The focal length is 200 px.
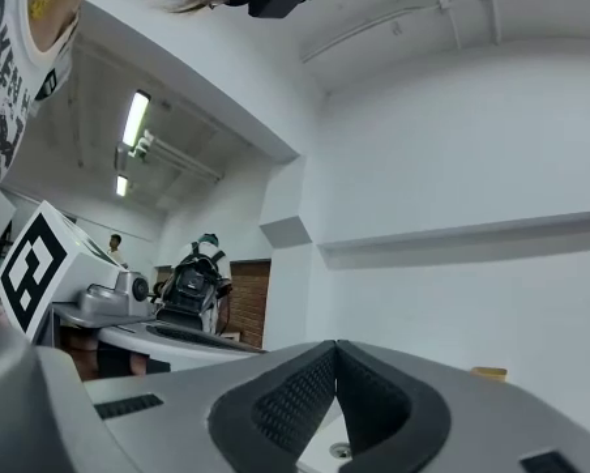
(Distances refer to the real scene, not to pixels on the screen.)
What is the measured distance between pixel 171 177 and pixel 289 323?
15.246 ft

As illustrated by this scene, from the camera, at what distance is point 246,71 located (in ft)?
4.097

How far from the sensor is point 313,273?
131.4 centimetres

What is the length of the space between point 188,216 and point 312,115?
352.7 cm

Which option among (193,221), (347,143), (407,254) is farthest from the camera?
(193,221)

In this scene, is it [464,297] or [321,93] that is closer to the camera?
[464,297]

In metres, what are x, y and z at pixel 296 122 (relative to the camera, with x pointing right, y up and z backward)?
(-0.011, 0.990, -1.598)

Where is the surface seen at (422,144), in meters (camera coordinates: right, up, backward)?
(0.790, 0.609, -1.032)

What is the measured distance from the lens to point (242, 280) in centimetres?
228.1

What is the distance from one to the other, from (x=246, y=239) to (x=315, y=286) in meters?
1.133

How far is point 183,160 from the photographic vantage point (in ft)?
10.824

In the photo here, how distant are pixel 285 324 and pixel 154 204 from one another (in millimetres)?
6431

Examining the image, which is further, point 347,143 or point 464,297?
point 347,143

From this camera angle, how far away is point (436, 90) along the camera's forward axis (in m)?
1.051

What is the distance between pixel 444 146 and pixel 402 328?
44.48 inches

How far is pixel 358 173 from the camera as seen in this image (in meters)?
1.324

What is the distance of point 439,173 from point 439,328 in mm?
879

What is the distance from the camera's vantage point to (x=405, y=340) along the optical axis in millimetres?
911

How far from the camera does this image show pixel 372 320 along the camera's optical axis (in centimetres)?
108.5

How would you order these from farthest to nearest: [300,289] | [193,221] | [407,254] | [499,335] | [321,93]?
[193,221]
[321,93]
[300,289]
[407,254]
[499,335]

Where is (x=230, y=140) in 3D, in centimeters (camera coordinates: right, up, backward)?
(-111.1, 158.1, -314.0)

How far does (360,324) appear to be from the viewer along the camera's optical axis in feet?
3.709

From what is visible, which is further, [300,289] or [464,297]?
[300,289]
